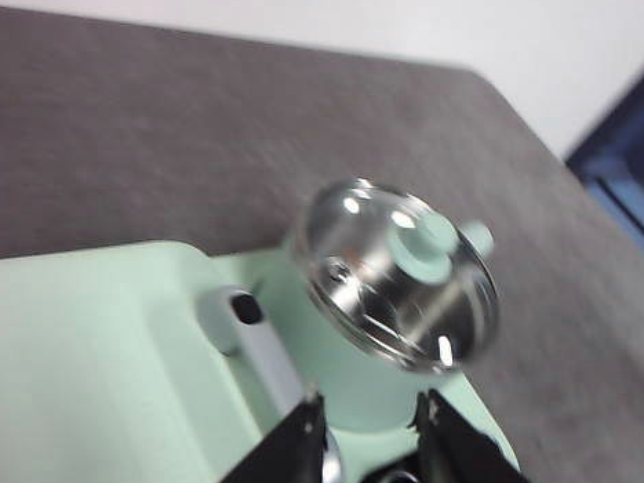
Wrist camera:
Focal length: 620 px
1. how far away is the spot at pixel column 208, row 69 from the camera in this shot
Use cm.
Estimated at 74.4 cm.
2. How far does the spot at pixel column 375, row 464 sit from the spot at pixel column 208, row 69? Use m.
Around 0.508 m.
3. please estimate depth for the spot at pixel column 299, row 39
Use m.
Roughly 0.876 m.
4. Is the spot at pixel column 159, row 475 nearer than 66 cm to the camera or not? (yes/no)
Yes.
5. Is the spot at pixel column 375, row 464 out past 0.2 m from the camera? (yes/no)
Yes.
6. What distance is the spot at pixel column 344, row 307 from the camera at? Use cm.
Roughly 37.1 cm from the viewpoint.
